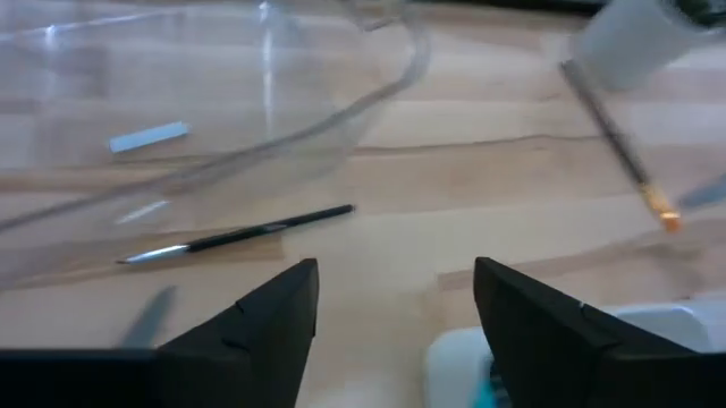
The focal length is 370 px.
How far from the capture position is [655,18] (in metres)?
0.28

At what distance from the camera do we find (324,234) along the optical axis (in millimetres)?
233

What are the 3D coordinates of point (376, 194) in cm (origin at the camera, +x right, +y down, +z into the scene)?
(0.7, -0.9, 25.0)

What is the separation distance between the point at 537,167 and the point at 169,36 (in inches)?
11.23

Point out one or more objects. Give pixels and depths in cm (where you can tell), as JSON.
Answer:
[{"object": "clear plastic tub", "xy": [339, 102]}, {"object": "dark brush", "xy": [237, 236], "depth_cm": 21.7}]

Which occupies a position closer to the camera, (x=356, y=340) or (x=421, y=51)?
(x=356, y=340)

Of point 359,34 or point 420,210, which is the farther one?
point 359,34

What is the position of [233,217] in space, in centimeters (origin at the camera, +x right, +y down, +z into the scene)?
(-8.0, 0.5, 22.1)

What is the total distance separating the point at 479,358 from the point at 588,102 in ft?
0.85

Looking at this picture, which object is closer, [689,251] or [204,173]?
[204,173]

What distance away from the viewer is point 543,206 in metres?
0.28

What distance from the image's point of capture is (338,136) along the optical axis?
253 mm

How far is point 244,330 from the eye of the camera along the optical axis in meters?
0.06

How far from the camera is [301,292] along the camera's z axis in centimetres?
8.4

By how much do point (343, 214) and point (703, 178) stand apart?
348 millimetres

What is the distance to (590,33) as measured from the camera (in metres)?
0.34

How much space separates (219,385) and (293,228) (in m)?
0.18

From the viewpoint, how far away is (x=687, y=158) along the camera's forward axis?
34.4cm
